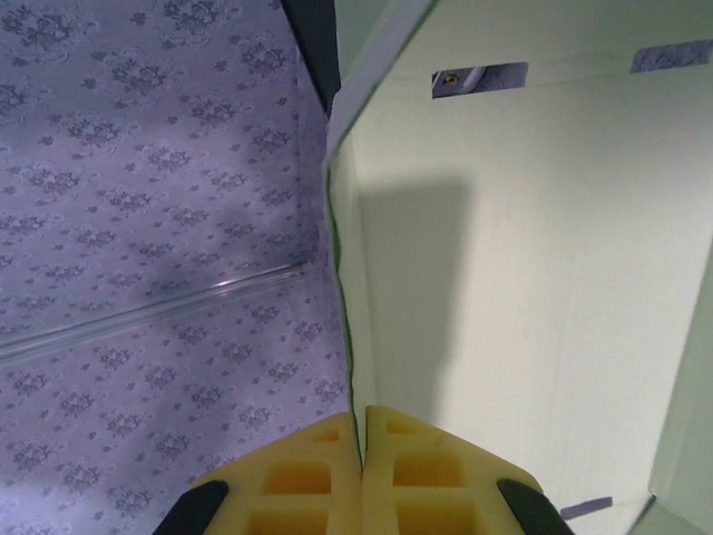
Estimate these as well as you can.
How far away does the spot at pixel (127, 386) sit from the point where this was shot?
~71.4cm

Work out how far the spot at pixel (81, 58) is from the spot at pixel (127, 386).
~51.2cm

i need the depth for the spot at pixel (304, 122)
~51.4cm

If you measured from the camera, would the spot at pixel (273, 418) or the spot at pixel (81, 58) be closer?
the spot at pixel (81, 58)

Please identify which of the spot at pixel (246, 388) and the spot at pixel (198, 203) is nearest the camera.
the spot at pixel (198, 203)

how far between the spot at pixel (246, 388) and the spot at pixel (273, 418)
~6.9cm

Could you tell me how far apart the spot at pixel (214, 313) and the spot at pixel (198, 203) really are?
~25.0cm

